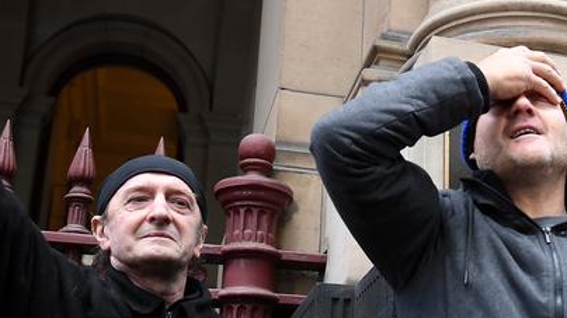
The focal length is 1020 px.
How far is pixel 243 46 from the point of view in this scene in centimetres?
1191

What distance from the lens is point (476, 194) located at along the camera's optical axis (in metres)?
2.26

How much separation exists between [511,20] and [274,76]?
4.67ft

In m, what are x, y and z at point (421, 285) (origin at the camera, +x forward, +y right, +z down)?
(2.16, 0.29, 0.27)

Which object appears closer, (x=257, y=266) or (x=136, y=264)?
(x=136, y=264)

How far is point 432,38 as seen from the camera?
3.74m

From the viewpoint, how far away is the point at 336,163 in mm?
2109

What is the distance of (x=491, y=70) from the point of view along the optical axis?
2225mm

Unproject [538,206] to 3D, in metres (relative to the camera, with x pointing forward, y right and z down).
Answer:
(2.26, 0.57, 0.11)

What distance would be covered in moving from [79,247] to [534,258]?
2269mm

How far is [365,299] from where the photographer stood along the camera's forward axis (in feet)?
10.8

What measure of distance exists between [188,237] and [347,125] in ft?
2.13

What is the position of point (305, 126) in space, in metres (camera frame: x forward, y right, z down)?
(4.74, 0.10, -0.15)

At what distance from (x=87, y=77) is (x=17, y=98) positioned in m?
3.73

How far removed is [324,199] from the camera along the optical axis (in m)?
4.33

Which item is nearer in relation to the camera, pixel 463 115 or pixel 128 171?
pixel 463 115

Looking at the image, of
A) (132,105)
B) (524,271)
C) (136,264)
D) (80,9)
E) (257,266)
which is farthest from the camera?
(132,105)

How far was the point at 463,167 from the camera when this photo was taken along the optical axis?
3.42 metres

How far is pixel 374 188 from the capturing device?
83.2 inches

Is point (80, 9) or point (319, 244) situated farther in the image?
point (80, 9)

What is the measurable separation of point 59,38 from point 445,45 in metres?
8.57

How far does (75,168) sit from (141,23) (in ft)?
26.0

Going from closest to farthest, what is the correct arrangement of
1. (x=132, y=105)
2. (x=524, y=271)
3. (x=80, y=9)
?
(x=524, y=271) < (x=80, y=9) < (x=132, y=105)
